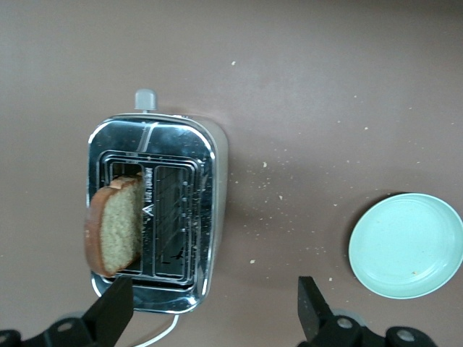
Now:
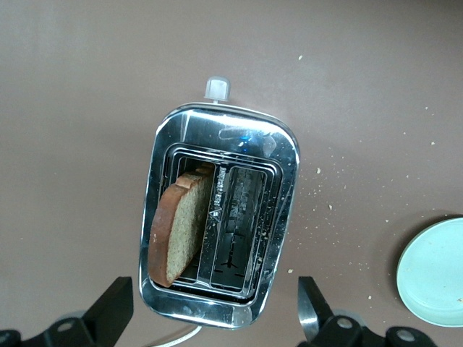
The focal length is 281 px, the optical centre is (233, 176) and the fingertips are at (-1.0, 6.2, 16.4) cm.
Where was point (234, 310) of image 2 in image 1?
[178, 296]
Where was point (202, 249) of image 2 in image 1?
[142, 242]
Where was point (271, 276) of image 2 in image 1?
[206, 261]
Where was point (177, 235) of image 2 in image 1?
[112, 230]
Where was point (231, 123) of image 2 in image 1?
[149, 128]
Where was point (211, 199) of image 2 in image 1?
[143, 197]
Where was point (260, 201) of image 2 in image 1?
[184, 194]
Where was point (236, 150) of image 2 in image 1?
[157, 151]
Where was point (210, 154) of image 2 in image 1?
[137, 157]
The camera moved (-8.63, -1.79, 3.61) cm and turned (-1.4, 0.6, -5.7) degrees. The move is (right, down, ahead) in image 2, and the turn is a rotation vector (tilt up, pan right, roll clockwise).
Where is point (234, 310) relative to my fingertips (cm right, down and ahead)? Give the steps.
In image 1: (178, 296)
Lens distortion: small
Without the rotation = (178, 296) rotated by (1.4, -0.6, 5.7) degrees = (164, 282)
Parallax in x = 164 − 234 = -70 px
Pixels from centre = 164 − 233 = -69 px
Depth = (focal length × move right − pixels from centre × move ahead) ÷ parallax = (281 × (-8.63) − (-69) × 3.61) ÷ (-70) = (-2425.03 − (-249.09)) ÷ (-70) = -2175.94 ÷ (-70) = 31.1 cm
Right of the camera = (x − centre x) × depth ÷ focal length = (234 − 233) × 31.1 ÷ 281 = 0.1 cm
Down from the camera = (y − centre y) × depth ÷ focal length = (310 − 176) × 31.1 ÷ 281 = 14.8 cm
Offset = (right, down, depth) − fingertips = (0.1, 14.8, 31.1) − (-1.0, 6.2, 16.4) = (1.1, 8.6, 14.7) cm
Between the fingers? no
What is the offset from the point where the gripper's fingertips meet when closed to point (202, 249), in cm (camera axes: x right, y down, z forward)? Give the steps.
In image 1: (142, 242)
Lens distortion: small
Without the rotation = (142, 242) rotated by (1.4, -0.6, 5.7) degrees = (133, 226)
Parallax in x = 133 − 202 = -69 px
Pixels from centre = 133 − 233 = -100 px
Depth = (focal length × move right − pixels from centre × move ahead) ÷ parallax = (281 × (-8.63) − (-100) × 3.61) ÷ (-69) = (-2425.03 − (-361)) ÷ (-69) = -2064.03 ÷ (-69) = 29.9 cm
Right of the camera = (x − centre x) × depth ÷ focal length = (202 − 233) × 29.9 ÷ 281 = -3.3 cm
Down from the camera = (y − centre y) × depth ÷ focal length = (249 − 176) × 29.9 ÷ 281 = 7.8 cm
Offset = (right, down, depth) − fingertips = (-3.3, 7.8, 29.9) − (-1.0, 6.2, 16.4) = (-2.3, 1.6, 13.5) cm
Between the fingers? no
